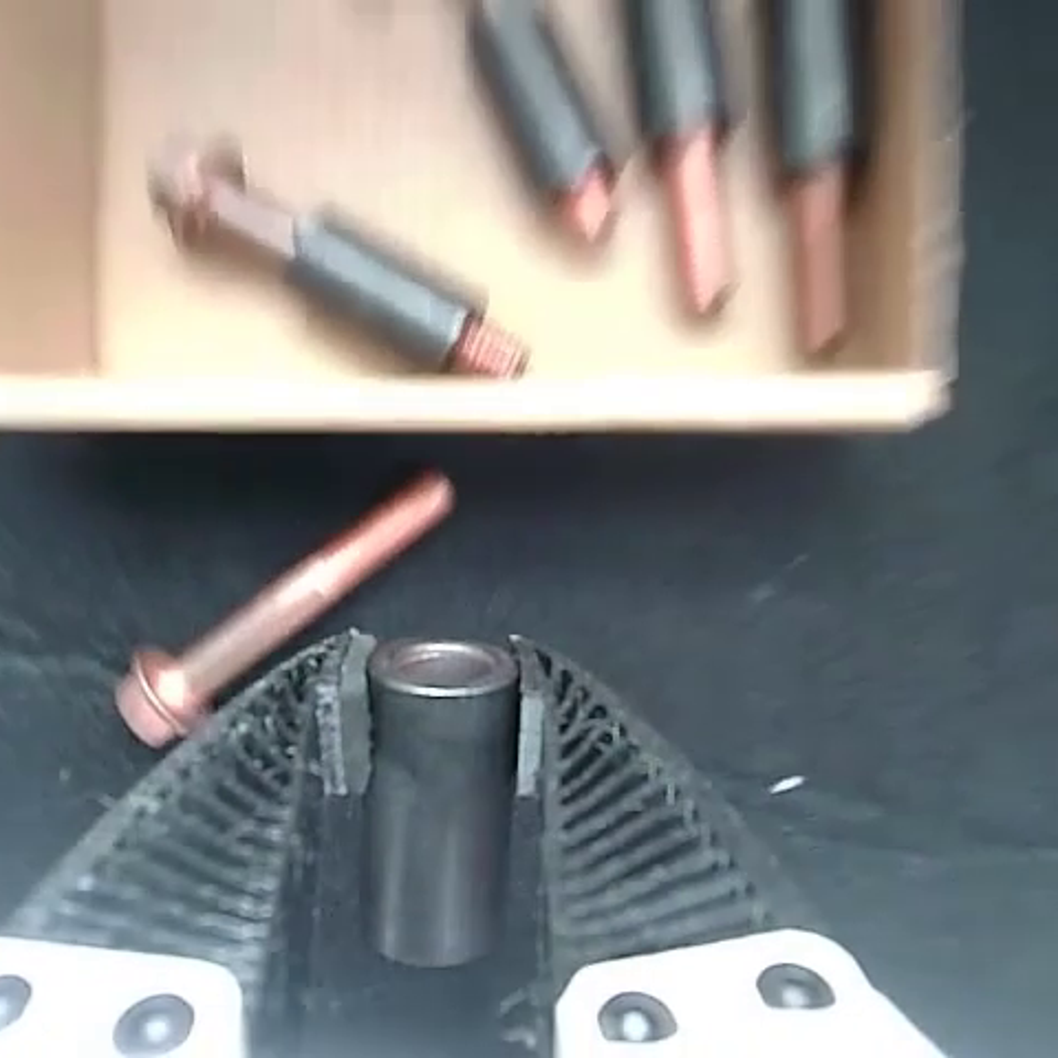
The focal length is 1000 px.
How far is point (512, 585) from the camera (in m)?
0.21
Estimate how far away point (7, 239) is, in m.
0.18
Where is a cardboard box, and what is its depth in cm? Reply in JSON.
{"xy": [422, 404], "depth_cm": 16.6}
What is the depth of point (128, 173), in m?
0.21
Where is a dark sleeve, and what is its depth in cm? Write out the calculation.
Pixel: (439, 792)
Edge pixels: (445, 640), (445, 966)
Apparent size = 966 - 640 = 326 px
Real size: about 4.2 cm
Depth = focal length * real size / apparent size = 1000 * 4.2 / 326 = 12.9 cm
